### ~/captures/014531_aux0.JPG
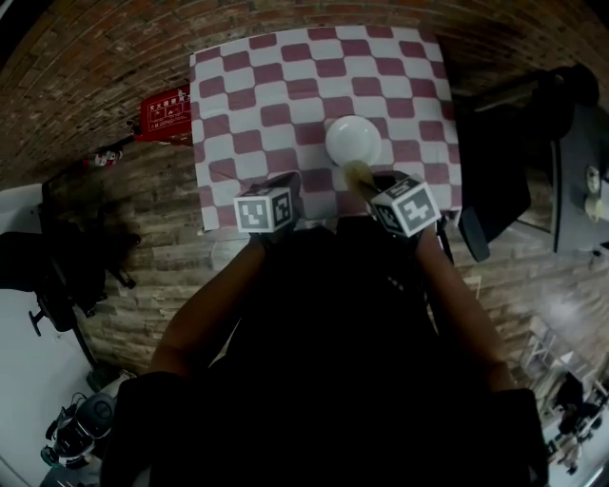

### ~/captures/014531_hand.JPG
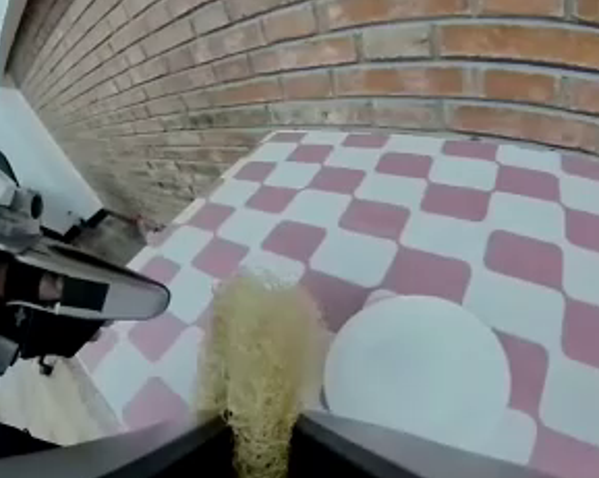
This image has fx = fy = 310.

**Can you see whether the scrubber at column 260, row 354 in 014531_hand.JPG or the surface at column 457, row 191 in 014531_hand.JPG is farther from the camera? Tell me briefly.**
The surface at column 457, row 191 in 014531_hand.JPG sits farther back.

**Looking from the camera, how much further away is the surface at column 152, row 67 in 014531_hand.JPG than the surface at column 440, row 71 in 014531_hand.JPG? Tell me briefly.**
34.8 centimeters behind.

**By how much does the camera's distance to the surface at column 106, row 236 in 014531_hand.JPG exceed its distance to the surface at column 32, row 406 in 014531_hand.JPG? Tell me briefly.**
The gap is 102.6 centimeters.

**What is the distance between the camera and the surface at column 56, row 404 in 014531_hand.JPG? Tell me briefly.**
Close to 115.9 centimeters.

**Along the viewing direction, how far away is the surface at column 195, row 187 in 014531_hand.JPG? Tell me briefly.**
Around 115.1 centimeters.

